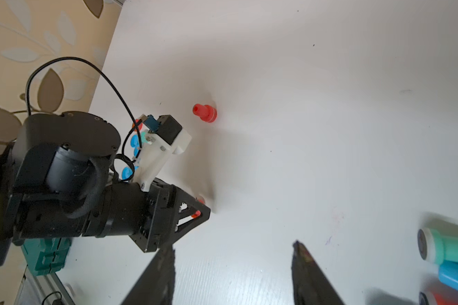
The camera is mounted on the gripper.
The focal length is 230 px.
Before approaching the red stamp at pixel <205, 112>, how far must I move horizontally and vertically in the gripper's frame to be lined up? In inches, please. Go 1.8 in left and 2.3 in down.
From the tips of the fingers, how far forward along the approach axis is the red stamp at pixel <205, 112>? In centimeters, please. Estimated 27.9 cm.
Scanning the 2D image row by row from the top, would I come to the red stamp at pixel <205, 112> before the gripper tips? Yes.
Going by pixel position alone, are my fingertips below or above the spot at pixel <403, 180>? In the photo, the fingertips are below the spot at pixel <403, 180>.
